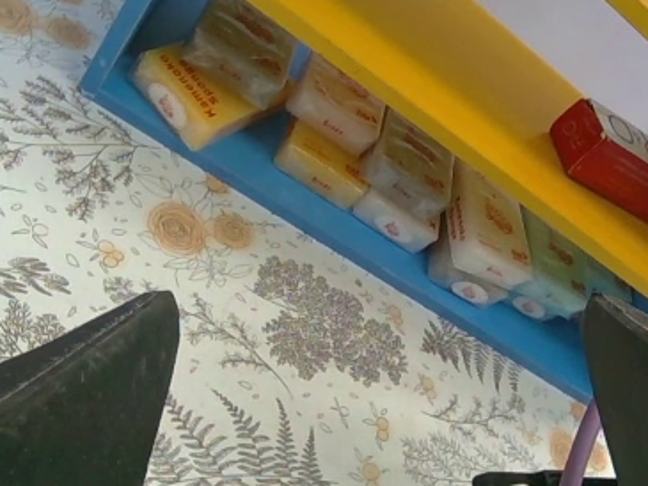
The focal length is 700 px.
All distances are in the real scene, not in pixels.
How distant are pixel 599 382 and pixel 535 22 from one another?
2.421ft

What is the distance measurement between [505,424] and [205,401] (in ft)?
0.842

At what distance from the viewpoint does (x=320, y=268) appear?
0.512m

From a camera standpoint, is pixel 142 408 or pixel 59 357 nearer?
pixel 59 357

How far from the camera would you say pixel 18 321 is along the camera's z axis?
0.368 m

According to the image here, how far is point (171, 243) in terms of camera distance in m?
0.447

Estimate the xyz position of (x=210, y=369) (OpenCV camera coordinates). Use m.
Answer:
(-0.066, 0.074, 0.416)

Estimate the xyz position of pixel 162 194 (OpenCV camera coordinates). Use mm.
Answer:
(-104, -32, 464)

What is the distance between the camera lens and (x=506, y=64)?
53.9 cm

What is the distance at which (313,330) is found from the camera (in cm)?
47.7

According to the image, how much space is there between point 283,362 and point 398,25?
0.775 ft

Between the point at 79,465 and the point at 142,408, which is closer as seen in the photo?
the point at 79,465

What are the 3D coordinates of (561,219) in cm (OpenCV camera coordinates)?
(16.4, -1.7, 46.7)

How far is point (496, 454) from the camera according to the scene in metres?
0.516

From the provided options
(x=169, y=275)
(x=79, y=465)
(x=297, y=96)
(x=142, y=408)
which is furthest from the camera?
(x=297, y=96)

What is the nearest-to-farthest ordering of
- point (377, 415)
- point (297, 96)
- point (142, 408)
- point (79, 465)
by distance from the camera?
1. point (79, 465)
2. point (142, 408)
3. point (377, 415)
4. point (297, 96)

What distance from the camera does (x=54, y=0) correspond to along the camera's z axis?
496 millimetres

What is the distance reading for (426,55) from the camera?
0.465m

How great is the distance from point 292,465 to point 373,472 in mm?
61

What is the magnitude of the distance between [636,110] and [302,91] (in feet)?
1.988

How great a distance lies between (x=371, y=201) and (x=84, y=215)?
20.9cm

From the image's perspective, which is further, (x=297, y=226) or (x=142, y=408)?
(x=297, y=226)

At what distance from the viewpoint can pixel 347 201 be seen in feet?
1.753
